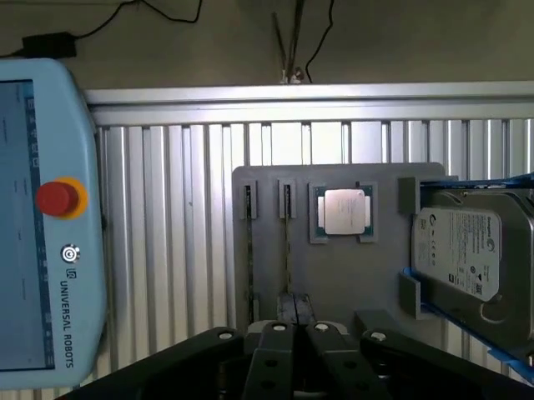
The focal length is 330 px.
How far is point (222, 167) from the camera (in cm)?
32.9
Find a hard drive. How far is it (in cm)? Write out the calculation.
Location: (471, 233)
Edges: (473, 187), (473, 332)
Size in pixels = 332 - 187 = 145 px
True size: about 10.1 cm
Depth = focal length * true size / size in pixels = 330 * 10.1 / 145 = 23.0 cm
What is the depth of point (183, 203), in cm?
33.1
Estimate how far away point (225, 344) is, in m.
0.097
